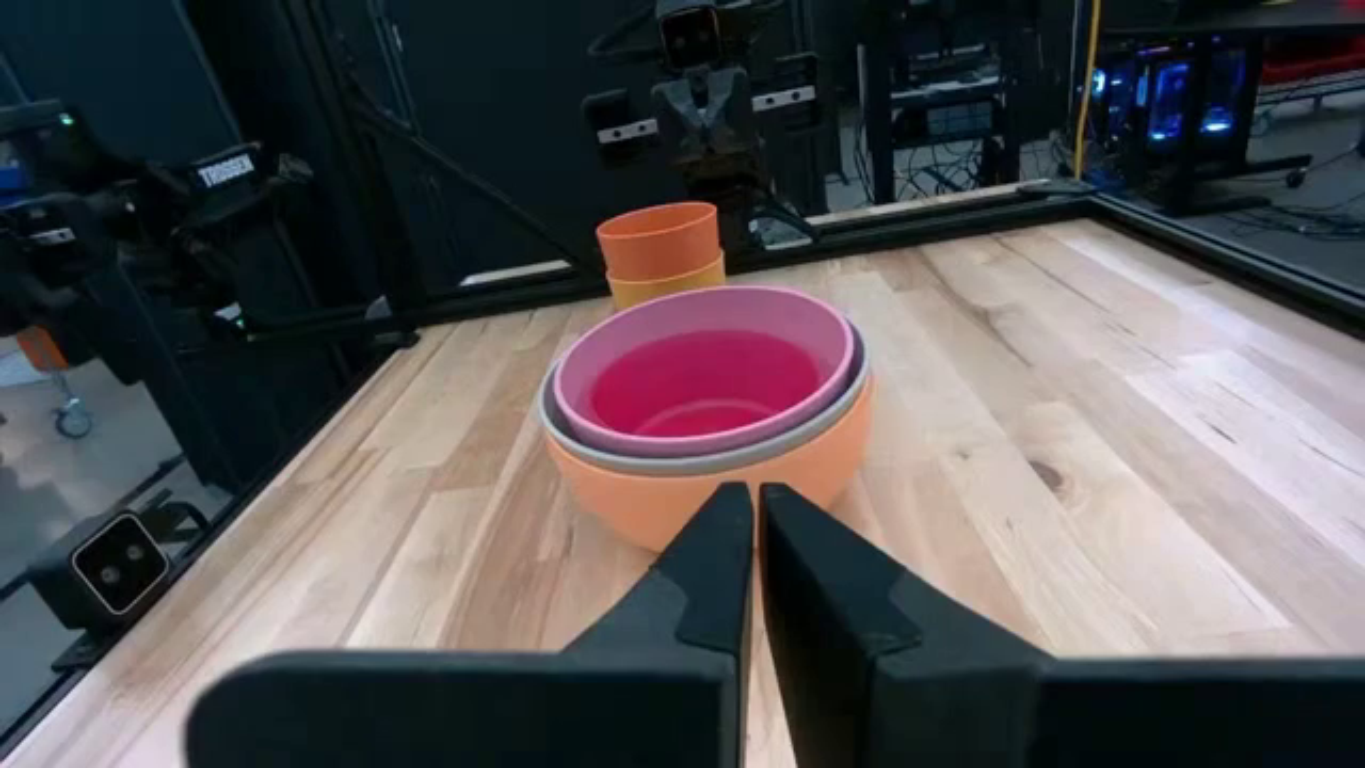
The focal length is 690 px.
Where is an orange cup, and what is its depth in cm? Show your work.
Pixel: (662, 242)
Edge pixels: (604, 252), (718, 233)
Span in the image = sqrt((718 - 604)^2 + (252 - 233)^2) = 116 px
Real span ≈ 7.5 cm
Distance = focal length * real span / span in the image = 690 * 7.5 / 116 = 44.6 cm
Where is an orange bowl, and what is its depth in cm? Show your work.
Pixel: (647, 504)
Edge pixels: (577, 497), (865, 446)
Span in the image = sqrt((865 - 577)^2 + (497 - 446)^2) = 292 px
Real span ≈ 13.7 cm
Distance = focal length * real span / span in the image = 690 * 13.7 / 292 = 32.4 cm
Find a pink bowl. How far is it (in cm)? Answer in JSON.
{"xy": [717, 363], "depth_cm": 40.8}
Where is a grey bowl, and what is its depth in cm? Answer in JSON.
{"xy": [698, 466], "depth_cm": 28.5}
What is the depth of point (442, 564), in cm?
37.8
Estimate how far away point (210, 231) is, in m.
0.729
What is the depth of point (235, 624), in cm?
36.2
